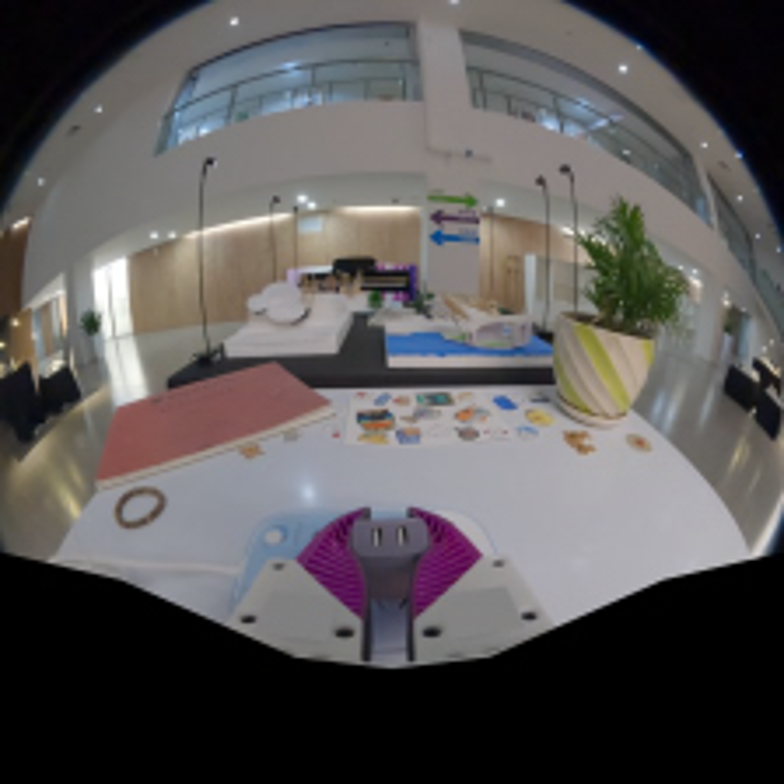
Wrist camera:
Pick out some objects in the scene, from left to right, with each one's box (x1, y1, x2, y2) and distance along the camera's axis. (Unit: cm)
red book: [98, 364, 332, 490]; 35.2 cm
black desk lamp: [192, 158, 224, 364]; 74.3 cm
white architectural model: [224, 284, 354, 357]; 83.3 cm
black chair: [332, 256, 378, 276]; 362.4 cm
sticker sheet: [346, 388, 518, 448]; 43.3 cm
potted green plant: [368, 290, 385, 312]; 119.6 cm
potted green plant: [553, 196, 690, 427]; 33.8 cm
small brown sticker: [564, 430, 595, 455]; 37.0 cm

